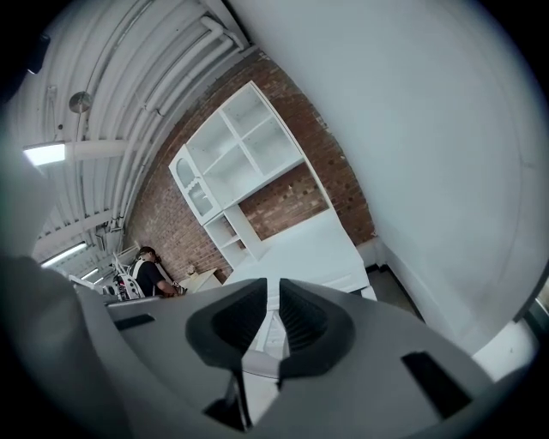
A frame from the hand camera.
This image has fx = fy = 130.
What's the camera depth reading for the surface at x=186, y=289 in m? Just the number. 1.390
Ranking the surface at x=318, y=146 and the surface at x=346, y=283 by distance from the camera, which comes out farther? surface at x=318, y=146
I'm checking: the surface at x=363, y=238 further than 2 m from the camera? nope
